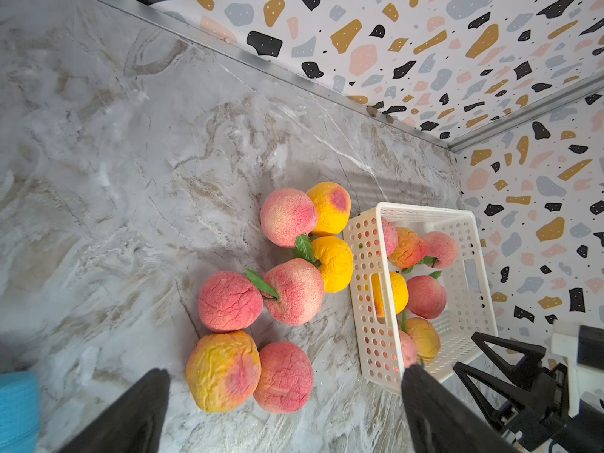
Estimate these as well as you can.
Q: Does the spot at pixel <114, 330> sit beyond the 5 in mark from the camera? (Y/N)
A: Y
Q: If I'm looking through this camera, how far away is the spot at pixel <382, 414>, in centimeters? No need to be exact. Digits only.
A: 41
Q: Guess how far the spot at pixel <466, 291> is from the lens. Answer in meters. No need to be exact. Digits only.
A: 0.57
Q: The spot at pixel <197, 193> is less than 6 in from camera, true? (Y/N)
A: N
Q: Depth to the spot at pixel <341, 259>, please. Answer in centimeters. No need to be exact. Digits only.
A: 33
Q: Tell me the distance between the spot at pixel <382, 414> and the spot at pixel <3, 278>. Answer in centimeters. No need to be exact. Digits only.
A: 50
